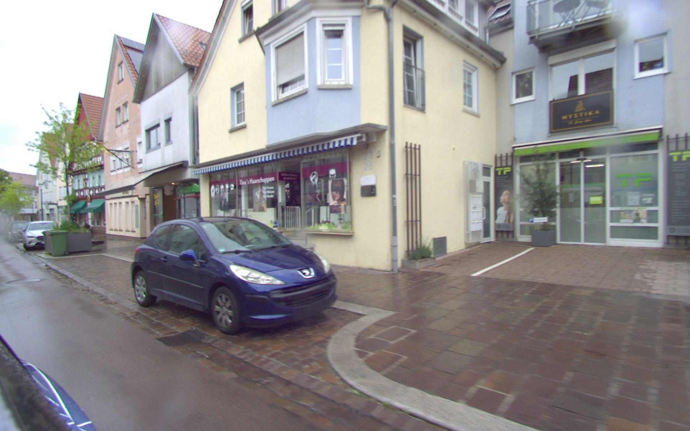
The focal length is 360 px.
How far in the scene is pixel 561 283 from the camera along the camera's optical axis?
6.44 m

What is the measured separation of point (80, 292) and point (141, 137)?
46.7ft

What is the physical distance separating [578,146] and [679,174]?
7.75 feet

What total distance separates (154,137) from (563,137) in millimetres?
19531

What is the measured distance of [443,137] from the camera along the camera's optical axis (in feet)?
32.9

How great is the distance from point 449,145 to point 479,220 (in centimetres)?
258

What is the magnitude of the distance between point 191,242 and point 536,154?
10.4 meters

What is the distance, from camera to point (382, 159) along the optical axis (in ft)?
27.0

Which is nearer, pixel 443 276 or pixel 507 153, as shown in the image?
pixel 443 276

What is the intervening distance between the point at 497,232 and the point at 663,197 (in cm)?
441

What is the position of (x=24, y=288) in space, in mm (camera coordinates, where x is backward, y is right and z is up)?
(-8066, -7286, -1622)

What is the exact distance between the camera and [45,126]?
16275 mm

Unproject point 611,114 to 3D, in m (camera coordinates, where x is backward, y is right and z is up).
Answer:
(-10.22, 7.52, 2.76)

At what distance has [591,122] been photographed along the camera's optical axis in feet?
34.6

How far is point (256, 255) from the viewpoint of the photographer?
474 centimetres

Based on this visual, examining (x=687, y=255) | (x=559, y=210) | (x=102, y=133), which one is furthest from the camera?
(x=102, y=133)

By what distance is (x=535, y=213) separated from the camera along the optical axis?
11006mm

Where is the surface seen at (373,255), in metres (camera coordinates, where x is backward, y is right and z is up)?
(-8.50, 0.68, -0.92)

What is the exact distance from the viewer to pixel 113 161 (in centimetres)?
2556

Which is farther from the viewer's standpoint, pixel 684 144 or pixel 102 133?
pixel 102 133

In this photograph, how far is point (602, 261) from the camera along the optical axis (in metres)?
8.19

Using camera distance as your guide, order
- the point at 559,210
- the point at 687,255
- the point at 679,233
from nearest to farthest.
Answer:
the point at 687,255 → the point at 679,233 → the point at 559,210

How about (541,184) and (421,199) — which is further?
(541,184)
